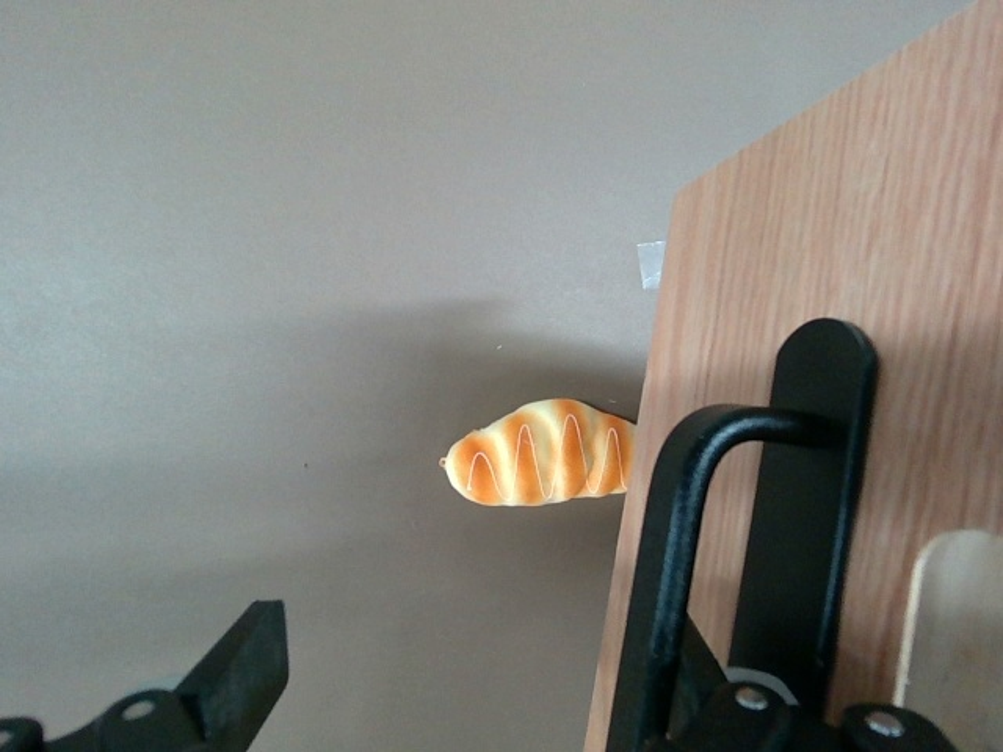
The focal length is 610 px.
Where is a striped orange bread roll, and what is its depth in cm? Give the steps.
Location: (533, 456)
Opposite edges: (531, 403), (545, 504)
Size in the image = √((545 - 531)² + (504 - 403)²) = 102 px
Physical size ≈ 6.0 cm
Distance = focal length · physical size / size in the image = 610 · 6.0 / 102 = 35.9 cm
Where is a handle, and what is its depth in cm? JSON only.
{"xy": [673, 549], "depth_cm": 12.0}
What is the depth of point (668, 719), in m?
0.117
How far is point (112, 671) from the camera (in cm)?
34.2
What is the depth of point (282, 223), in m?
0.353
